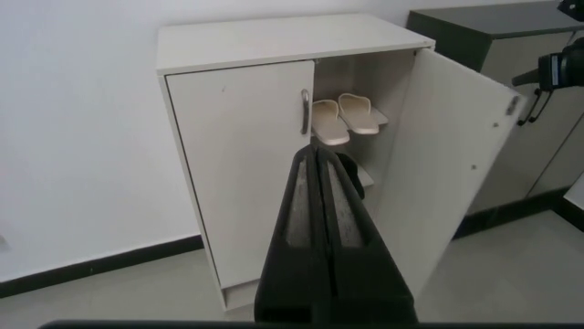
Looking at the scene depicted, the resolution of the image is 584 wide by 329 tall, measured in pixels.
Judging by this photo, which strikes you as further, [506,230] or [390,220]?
[506,230]

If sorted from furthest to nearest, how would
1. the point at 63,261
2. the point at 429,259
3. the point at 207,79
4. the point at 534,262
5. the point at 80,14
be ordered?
the point at 534,262 → the point at 63,261 → the point at 429,259 → the point at 80,14 → the point at 207,79

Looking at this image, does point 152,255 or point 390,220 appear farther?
point 152,255

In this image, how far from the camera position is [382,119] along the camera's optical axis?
839 millimetres

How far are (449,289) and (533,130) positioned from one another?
648 millimetres

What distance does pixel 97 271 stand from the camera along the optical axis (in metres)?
1.111

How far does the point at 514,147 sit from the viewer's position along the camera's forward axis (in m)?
0.988

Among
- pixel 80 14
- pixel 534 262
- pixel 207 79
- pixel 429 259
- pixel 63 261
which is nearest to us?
pixel 207 79

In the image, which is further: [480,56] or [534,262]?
[534,262]

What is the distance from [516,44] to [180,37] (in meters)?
0.783

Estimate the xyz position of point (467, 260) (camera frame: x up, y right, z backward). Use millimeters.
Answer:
(-394, 750, -1247)

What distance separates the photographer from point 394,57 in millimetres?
749

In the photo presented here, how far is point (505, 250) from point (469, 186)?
3.136 ft

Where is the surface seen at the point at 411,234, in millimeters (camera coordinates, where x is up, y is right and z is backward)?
(-193, 349, -856)

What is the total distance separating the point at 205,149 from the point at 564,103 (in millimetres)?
1109

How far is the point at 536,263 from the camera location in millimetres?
1282

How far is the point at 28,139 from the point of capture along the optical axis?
78.6cm

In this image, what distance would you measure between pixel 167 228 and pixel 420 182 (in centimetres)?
89.4

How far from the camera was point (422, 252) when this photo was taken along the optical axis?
0.830 m

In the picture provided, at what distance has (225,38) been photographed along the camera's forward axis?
61.2 cm

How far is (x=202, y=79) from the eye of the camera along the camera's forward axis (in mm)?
509

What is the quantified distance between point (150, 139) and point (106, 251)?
0.511 metres

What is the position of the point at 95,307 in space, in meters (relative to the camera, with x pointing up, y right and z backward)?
(-0.492, -0.687, -1.038)
